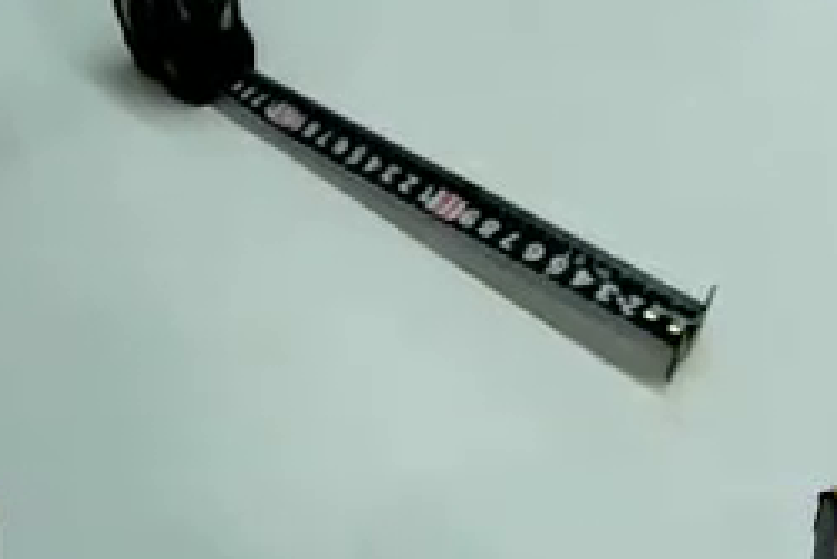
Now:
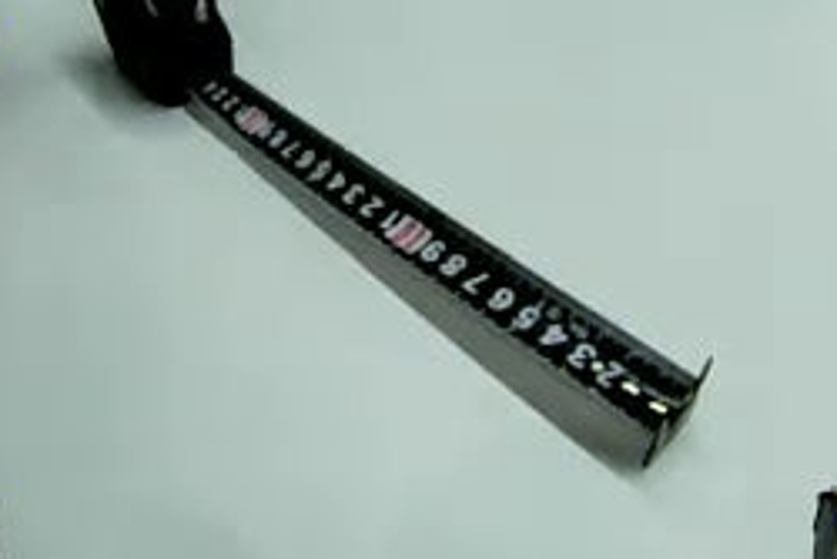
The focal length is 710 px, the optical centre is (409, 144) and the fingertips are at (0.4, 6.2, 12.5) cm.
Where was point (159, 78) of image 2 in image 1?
[188, 79]
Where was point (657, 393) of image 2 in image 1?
[675, 315]
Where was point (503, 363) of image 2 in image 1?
[538, 303]
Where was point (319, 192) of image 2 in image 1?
[358, 173]
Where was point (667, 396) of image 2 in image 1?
[683, 317]
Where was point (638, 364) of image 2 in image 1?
[654, 296]
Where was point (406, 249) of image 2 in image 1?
[446, 217]
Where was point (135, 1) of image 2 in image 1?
[168, 8]
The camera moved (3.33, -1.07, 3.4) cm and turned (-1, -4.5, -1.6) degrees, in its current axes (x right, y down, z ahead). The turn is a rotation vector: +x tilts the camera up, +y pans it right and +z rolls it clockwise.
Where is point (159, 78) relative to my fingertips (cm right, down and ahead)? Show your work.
Same point in image 1: (188, 79)
Lens distortion: small
Corrected for the turn = (188, 79) rotated by (1, 4.5, 1.6) degrees = (250, 63)
Shift in x = 250 - 159 = 91 px
Pixels from centre = 250 - 409 = -159 px
Depth = (focal length * move right - pixels from centre * move ahead) / shift = (710 * 3.33 - (-159) * 3.4) / 91 = (2364.3 - (-540.6)) / 91 = 2904.9 / 91 = 31.9 cm
Right of the camera ~ -11.8 cm
Down from the camera ~ -3.1 cm
From the fingertips = (right, down, depth) - fingertips = (-11.8, -3.1, 31.9) - (0.4, 6.2, 12.5) = (-12.2, -9.3, 19.4) cm
Would the fingertips close on that exact spot? no
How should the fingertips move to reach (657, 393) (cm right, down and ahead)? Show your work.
Same point in image 1: (675, 315)
Lens distortion: significant, but it mostly cancels in the depth
Corrected for the turn = (675, 315) rotated by (1, 4.5, 1.6) degrees = (734, 316)
Shift in x = 734 - 657 = 77 px
Pixels from centre = 734 - 409 = 325 px
Depth = (focal length * move right - pixels from centre * move ahead) / shift = (710 * 3.33 - 325 * 3.4) / 77 = (2364.3 - 1105) / 77 = 1259.3 / 77 = 16.4 cm
Right of the camera ~ 6.3 cm
Down from the camera ~ 6.3 cm
From the fingertips = (right, down, depth) - fingertips = (6.3, 6.3, 16.4) - (0.4, 6.2, 12.5) = (5.9, 0.1, 3.9) cm
Would the fingertips close on that exact spot? no
